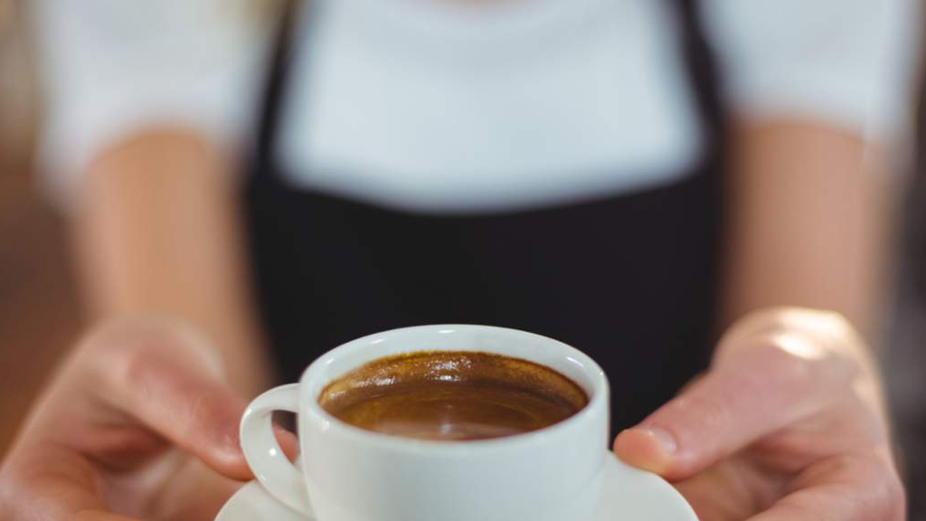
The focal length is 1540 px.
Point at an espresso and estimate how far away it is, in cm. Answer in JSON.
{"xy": [451, 395], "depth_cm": 47.2}
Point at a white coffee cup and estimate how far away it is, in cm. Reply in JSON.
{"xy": [439, 484], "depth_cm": 41.5}
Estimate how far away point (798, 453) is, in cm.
51.3
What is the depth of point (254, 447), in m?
0.463
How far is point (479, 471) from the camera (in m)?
0.413
